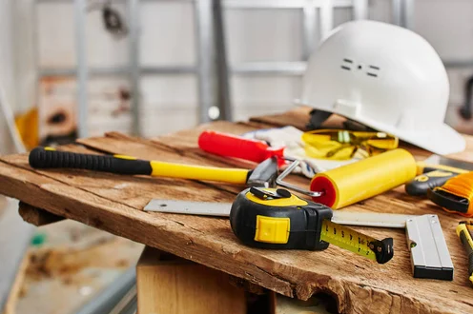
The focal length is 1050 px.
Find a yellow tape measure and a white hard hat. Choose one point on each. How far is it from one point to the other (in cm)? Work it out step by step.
Yellow tape measure: at (297, 225), depth ≈ 96.7 cm
White hard hat: at (382, 83), depth ≈ 138.6 cm
Gap in the image plane ≈ 21.0 cm
Depth gap = 138.6 − 96.7 = 41.9 cm
Straight-line distance = √(gap in the image plane² + depth gap²) = √(21.0² + 41.9²) = 46.9 cm
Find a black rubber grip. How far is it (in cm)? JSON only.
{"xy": [86, 162], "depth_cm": 120.4}
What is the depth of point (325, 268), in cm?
94.0
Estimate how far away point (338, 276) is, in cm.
92.3
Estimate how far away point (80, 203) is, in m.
1.103
